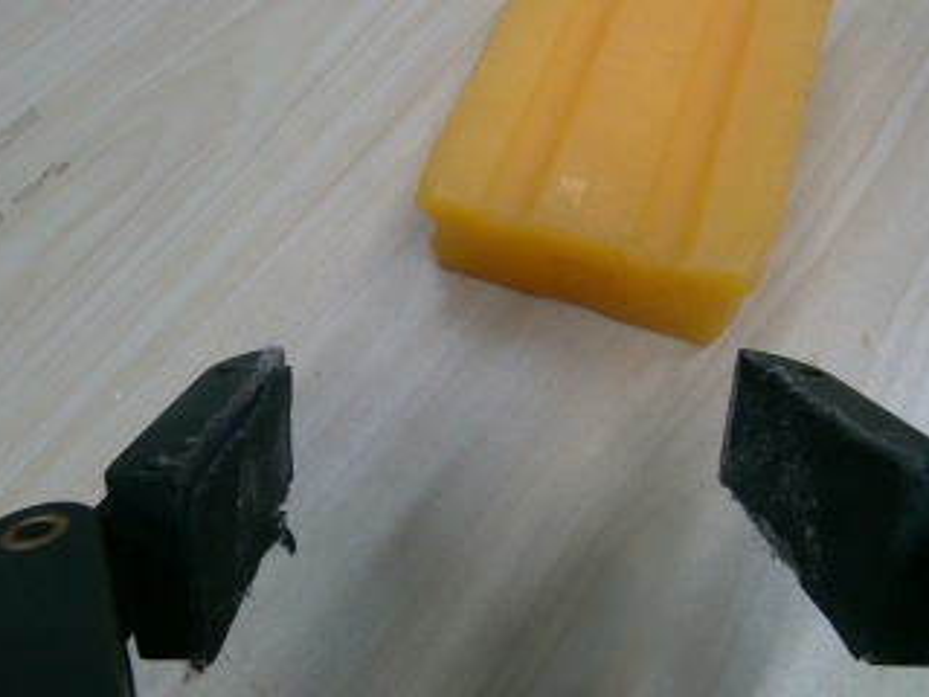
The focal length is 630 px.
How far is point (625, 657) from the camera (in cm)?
12.0
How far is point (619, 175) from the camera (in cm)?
12.5
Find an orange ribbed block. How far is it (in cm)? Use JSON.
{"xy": [605, 187], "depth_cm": 12.5}
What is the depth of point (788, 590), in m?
0.121
